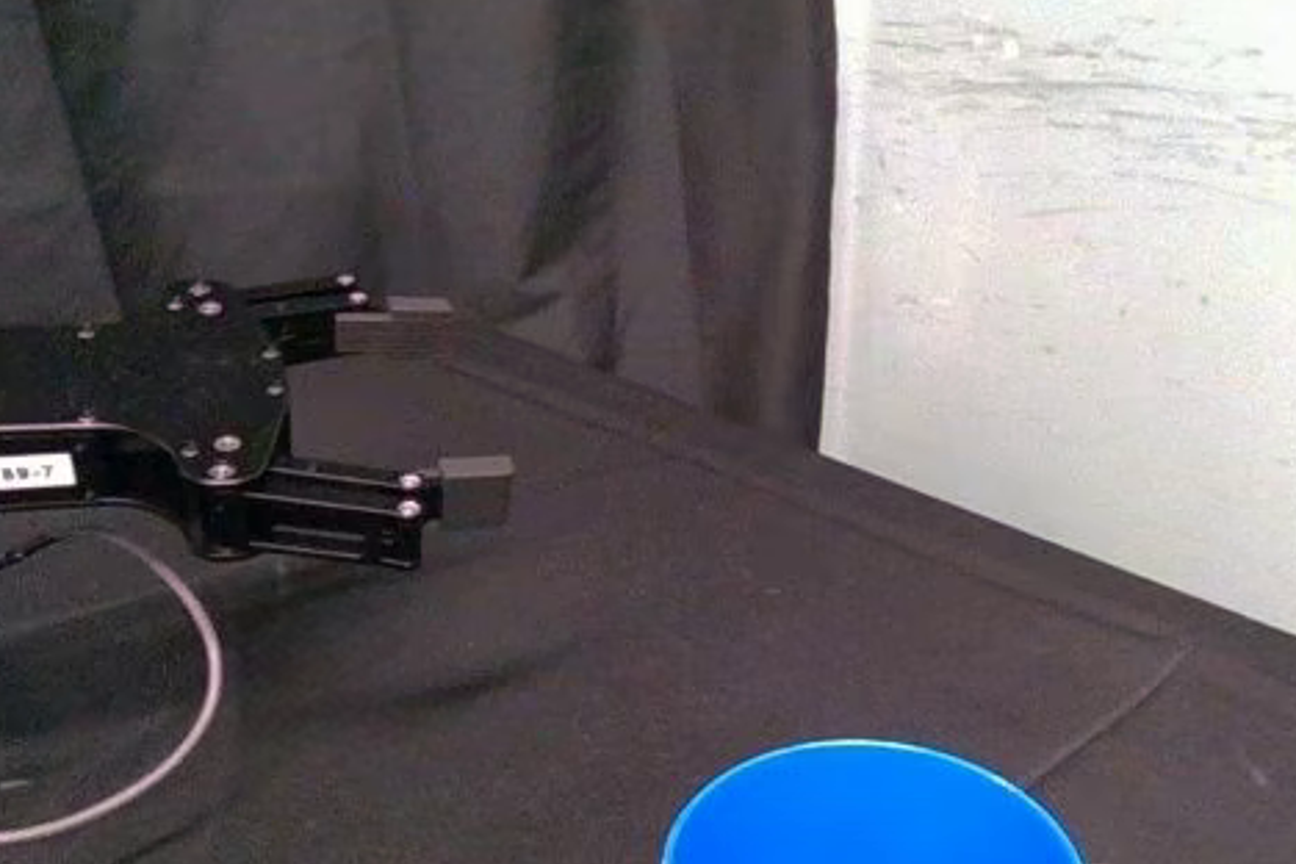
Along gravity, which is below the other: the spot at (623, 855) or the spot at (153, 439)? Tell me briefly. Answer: Of the spot at (623, 855) and the spot at (153, 439), the spot at (623, 855) is lower.
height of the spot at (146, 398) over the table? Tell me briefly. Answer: Relative to the table, the height of the spot at (146, 398) is 109 millimetres.
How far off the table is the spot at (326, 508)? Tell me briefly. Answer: Measured up from the table, the spot at (326, 508) is at 87 millimetres.
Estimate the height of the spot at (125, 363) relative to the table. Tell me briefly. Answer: Measured up from the table, the spot at (125, 363) is at 115 millimetres.
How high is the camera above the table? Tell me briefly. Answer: The camera is 195 millimetres above the table.
